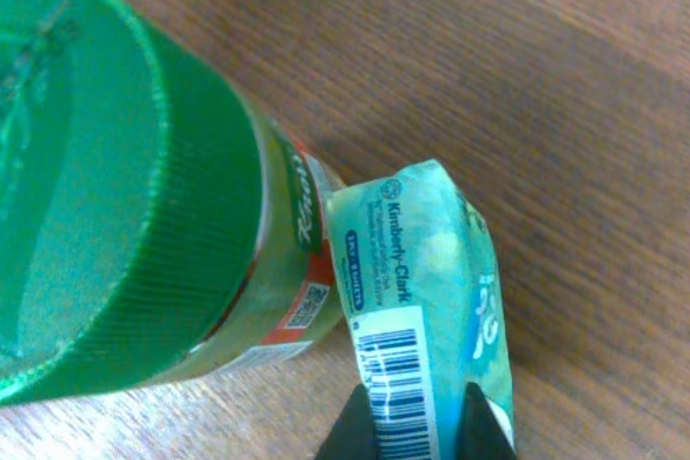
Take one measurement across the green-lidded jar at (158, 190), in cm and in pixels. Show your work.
Actual span ≈ 5.3 cm
Endpoints: (158, 32), (158, 381)
Span in the image = 381 − 32 = 349 px
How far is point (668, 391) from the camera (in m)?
0.116
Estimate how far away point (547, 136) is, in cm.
13.4
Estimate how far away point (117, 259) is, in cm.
5.6
